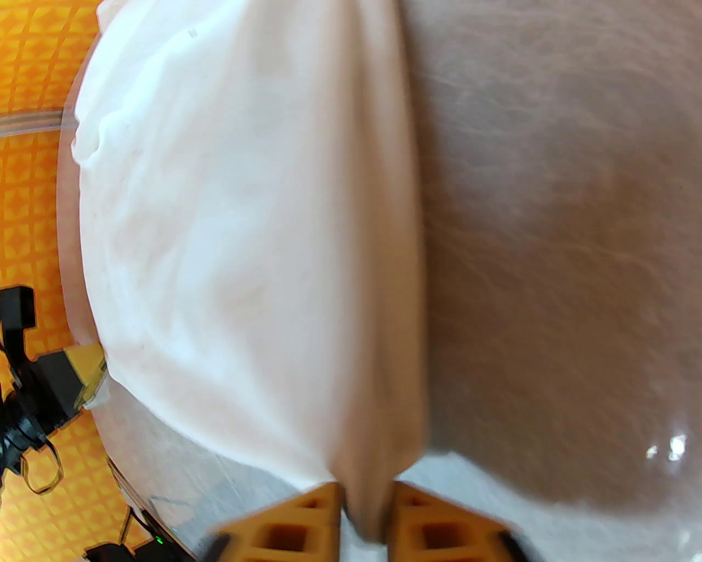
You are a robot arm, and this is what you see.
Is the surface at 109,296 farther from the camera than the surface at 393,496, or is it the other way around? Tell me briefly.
Probably the surface at 109,296.
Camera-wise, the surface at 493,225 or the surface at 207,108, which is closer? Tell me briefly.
The surface at 493,225, by the look of it.
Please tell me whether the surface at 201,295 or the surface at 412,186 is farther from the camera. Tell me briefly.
The surface at 201,295 lies farther out.
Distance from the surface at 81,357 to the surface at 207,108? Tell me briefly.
My estimate is 25.0 centimetres.
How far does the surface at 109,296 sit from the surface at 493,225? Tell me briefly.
Best guess: 25.1 centimetres.
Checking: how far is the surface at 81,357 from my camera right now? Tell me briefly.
About 24.6 centimetres.
